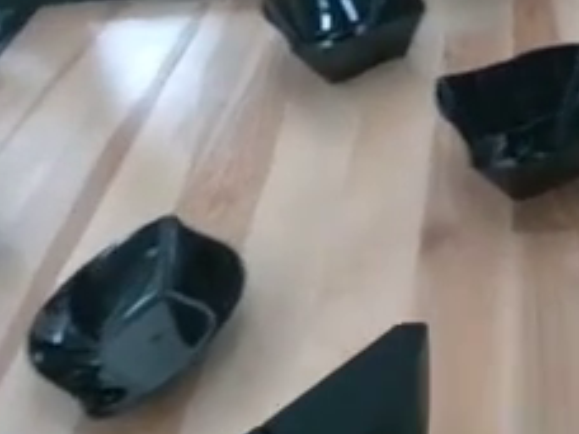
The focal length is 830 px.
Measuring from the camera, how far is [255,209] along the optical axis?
434 millimetres

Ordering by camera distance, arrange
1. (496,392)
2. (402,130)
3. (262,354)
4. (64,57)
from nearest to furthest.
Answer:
(496,392), (262,354), (402,130), (64,57)

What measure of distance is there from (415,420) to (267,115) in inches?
16.32

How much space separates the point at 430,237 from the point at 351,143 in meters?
0.093

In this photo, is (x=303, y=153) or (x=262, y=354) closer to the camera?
(x=262, y=354)

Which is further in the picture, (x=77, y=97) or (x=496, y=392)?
(x=77, y=97)

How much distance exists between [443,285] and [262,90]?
8.31 inches

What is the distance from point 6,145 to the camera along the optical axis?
540mm

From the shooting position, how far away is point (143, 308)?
36.2 centimetres

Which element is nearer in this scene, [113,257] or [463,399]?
[463,399]

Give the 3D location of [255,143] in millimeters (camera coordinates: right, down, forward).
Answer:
(-17, -41, 480)

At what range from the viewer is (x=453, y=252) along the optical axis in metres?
0.374

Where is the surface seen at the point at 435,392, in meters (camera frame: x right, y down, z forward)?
(0.057, 0.069, 0.319)

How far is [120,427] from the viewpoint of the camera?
0.352 metres

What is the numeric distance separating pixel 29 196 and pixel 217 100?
11.7 centimetres

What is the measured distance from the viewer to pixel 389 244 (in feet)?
1.275

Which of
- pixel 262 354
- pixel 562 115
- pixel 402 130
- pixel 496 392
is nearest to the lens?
pixel 496 392

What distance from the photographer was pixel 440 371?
326mm

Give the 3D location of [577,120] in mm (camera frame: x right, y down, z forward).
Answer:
(145, -49, 401)

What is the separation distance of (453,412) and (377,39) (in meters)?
0.255

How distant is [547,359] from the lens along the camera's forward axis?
0.315 m

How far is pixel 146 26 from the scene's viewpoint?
62.5cm

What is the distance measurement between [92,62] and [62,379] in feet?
1.006
